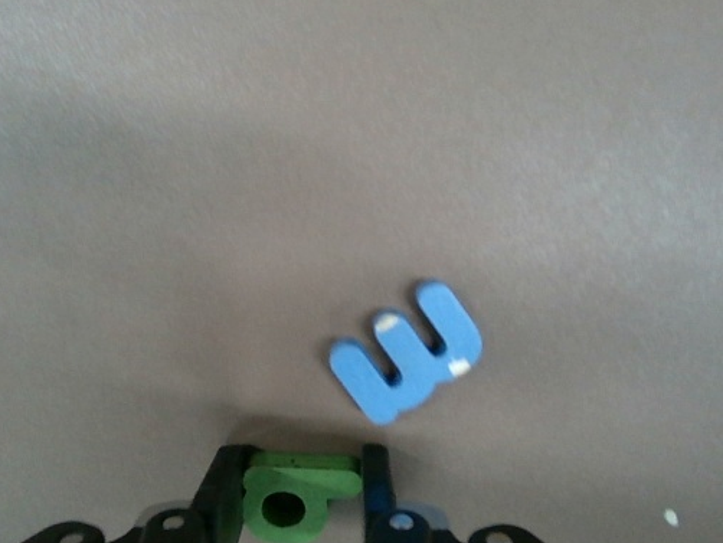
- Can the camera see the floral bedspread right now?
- no
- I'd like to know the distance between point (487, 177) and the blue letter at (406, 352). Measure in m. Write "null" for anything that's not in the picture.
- Around 0.048 metres, point to point.
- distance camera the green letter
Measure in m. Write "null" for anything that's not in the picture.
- Roughly 0.153 metres from the viewpoint.
